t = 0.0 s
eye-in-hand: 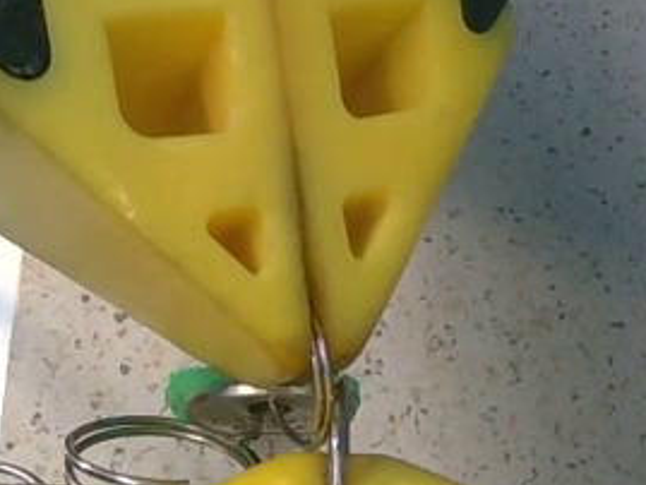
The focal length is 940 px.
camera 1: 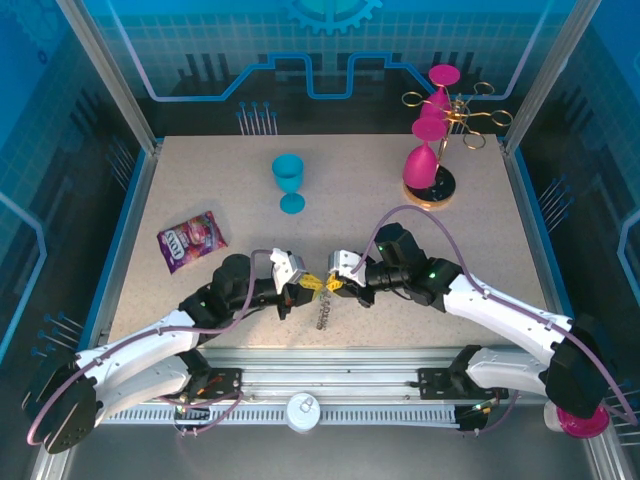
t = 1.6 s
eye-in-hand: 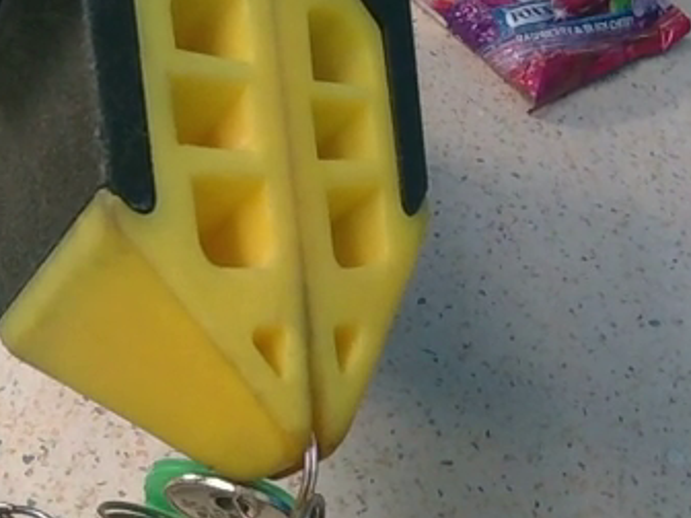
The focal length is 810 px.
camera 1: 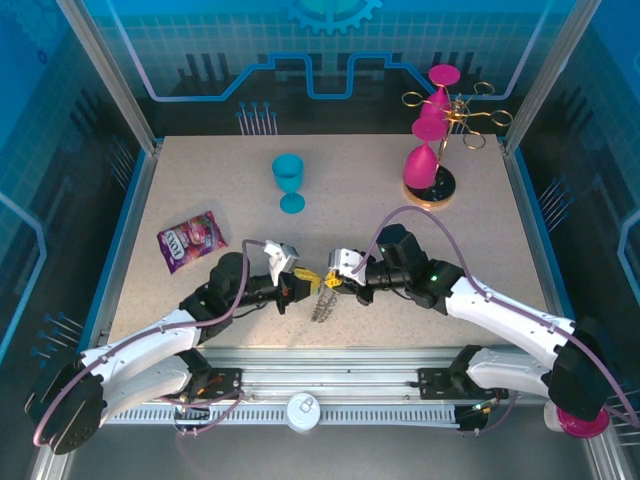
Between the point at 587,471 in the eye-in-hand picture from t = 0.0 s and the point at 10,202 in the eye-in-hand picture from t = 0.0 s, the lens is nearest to the point at 10,202 in the eye-in-hand picture from t = 0.0 s.
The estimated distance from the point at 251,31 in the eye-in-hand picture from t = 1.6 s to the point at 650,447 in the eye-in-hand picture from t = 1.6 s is 28.9 cm.
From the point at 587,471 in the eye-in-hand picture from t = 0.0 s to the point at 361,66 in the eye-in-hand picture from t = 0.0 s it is 21.5 cm.
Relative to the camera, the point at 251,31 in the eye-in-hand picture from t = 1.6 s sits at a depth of 9.3 cm.
